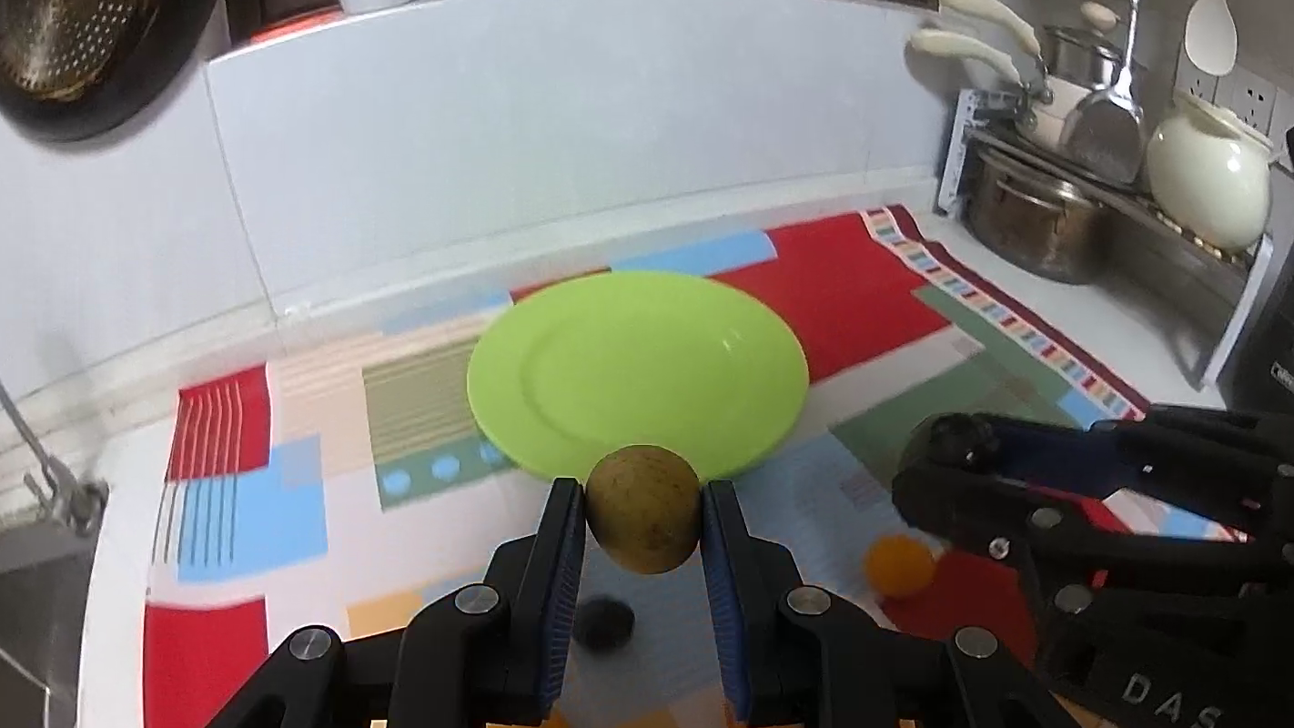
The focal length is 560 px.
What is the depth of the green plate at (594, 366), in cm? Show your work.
Real span ~ 21.7 cm
Opposite edges: (468, 375), (807, 375)
Apparent span = 807 - 468 = 339 px
Distance from the camera = focal length * real span / apparent span = 560 * 21.7 / 339 = 35.8 cm
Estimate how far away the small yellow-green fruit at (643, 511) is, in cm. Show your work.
Real span ~ 2.7 cm
Opposite edges: (639, 445), (647, 574)
Apparent span = sqrt((647 - 639)**2 + (574 - 445)**2) = 129 px
Distance from the camera = focal length * real span / apparent span = 560 * 2.7 / 129 = 11.7 cm
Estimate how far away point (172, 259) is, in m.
0.298
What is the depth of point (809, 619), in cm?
7.3
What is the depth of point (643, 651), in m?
0.225
